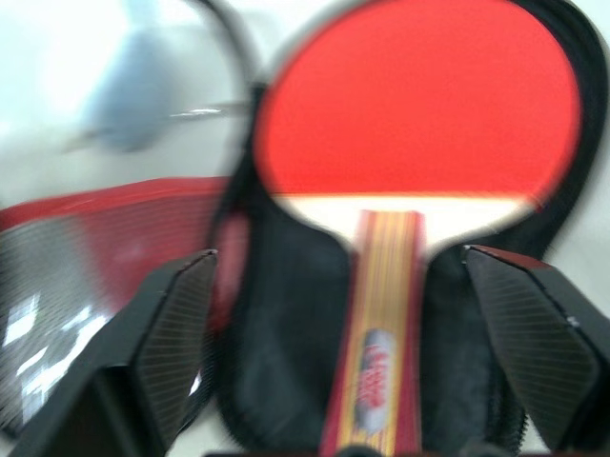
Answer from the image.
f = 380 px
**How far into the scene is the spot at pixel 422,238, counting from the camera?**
0.163 m or so.

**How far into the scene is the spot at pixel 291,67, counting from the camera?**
0.231 m or so.

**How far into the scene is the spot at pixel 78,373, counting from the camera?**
0.058 m or so.

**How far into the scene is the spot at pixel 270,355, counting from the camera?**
0.167 m or so.

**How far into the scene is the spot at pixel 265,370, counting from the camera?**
0.165 m or so.

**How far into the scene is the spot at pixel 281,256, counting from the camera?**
0.184 m or so.

